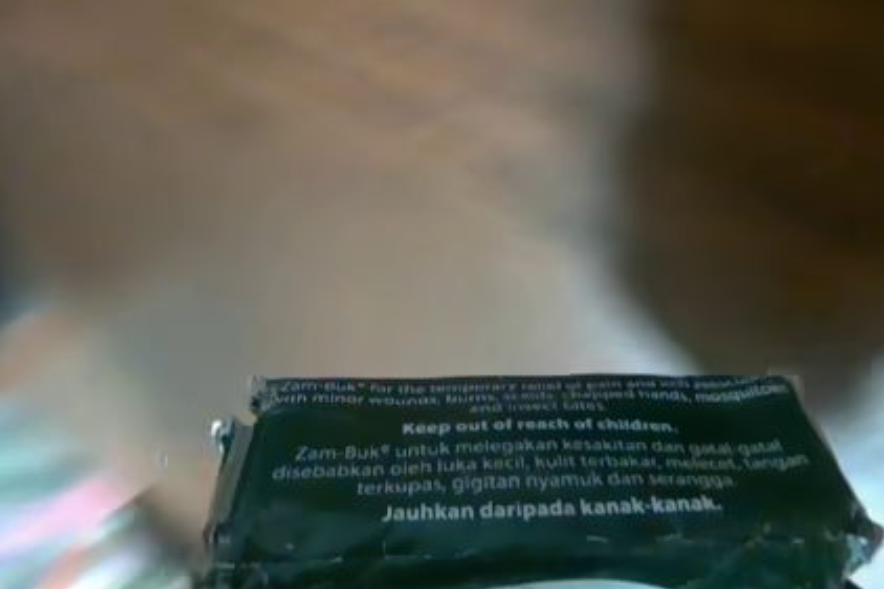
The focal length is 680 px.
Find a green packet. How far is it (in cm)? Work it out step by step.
Pixel: (524, 550)
Edges: (208, 552), (874, 549)
Size in pixels = sqrt((874 - 208)^2 + (552 - 549)^2) = 666 px
Real size: about 6.0 cm
Distance = focal length * real size / size in pixels = 680 * 6.0 / 666 = 6.1 cm
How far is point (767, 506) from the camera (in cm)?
6.2
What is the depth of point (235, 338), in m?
0.230
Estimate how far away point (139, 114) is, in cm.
18.3
